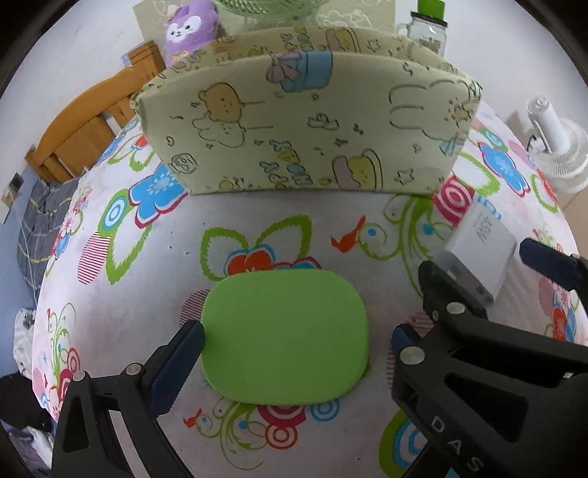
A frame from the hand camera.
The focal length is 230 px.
Comparing how far the point at column 268, row 65 and the point at column 208, row 380 are from the camera, the nearer is the point at column 268, row 65.
The point at column 321, row 202 appears at a camera distance of 15.1 centimeters.
A straight line from the point at column 400, row 124 to the point at column 208, row 380 would be 16.8 centimeters long.
The point at column 323, row 325 has a depth from the camera of 11.1 centimeters.
The depth of the point at column 486, row 294 is 9.0 centimeters.
Looking through the camera, the point at column 266, row 411 is about 9.9 centimeters away.
As the crow flies, the point at column 486, row 294 to the point at column 268, row 65 is 15.6 centimeters.
